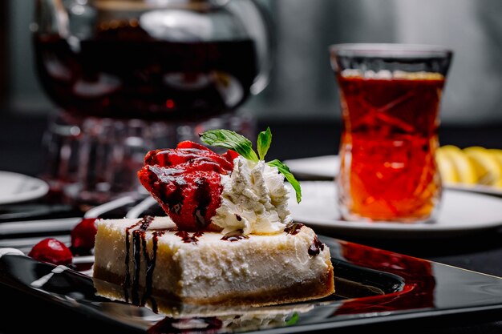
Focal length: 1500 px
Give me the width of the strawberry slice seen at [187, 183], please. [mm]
Around 35 mm.
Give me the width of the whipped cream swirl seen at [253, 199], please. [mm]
Around 29 mm.
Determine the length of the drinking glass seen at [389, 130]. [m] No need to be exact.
Around 0.09 m.
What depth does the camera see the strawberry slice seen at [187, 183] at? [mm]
Around 604 mm.
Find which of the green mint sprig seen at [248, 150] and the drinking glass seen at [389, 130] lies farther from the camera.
The drinking glass.
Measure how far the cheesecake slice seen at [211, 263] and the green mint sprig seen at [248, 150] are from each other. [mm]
Around 58 mm.
